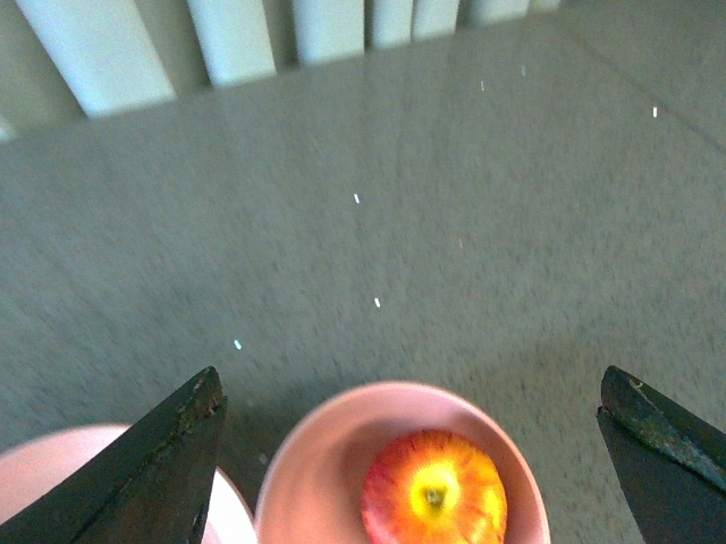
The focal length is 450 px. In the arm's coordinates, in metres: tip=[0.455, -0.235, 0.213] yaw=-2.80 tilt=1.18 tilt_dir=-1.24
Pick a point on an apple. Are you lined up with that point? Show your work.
Apple: at (432, 487)
Spot straight below the gripper: (369, 498)
Gap right in the picture ≈ 0.028 m
Gap up in the picture ≈ 0.003 m
Picture right, in the arm's axes = (cos(yaw), sin(yaw)) = (cos(-2.80), sin(-2.80)) = (-0.942, -0.335)
Picture up, in the arm's axes = (-sin(yaw), cos(yaw)) = (0.335, -0.942)
Move = gap right × picture right + gap up × picture up = 0.028 × (-0.942, -0.335) + 0.003 × (0.335, -0.942) = (-0.025, -0.012) m
New position = tip + move = (0.455, -0.235) + (-0.025, -0.012) = (0.430, -0.247) m
Distance to move = √((-0.025)² + (-0.012)²) = 0.028 m
Lined up (within 0.02 m)? 0.028 ≥ 0.02, so no
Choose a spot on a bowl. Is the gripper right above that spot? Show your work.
Bowl: at (309, 503)
Spot straight below the gripper: (369, 498)
Gap right in the picture ≈ -0.030 m
Gap up in the picture ≈ 0.003 m
Picture right, in the arm's axes = (cos(yaw), sin(yaw)) = (cos(-2.80), sin(-2.80)) = (-0.942, -0.335)
Picture up, in the arm's axes = (-sin(yaw), cos(yaw)) = (0.335, -0.942)
Move = gap right × picture right + gap up × picture up = -0.030 × (-0.942, -0.335) + 0.003 × (0.335, -0.942) = (0.029, 0.007) m
New position = tip + move = (0.455, -0.235) + (0.029, 0.007) = (0.484, -0.228) m
Distance to move = √(0.029² + 0.007²) = 0.030 m
Lined up (within 0.02 m)? 0.030 ≥ 0.02, so no
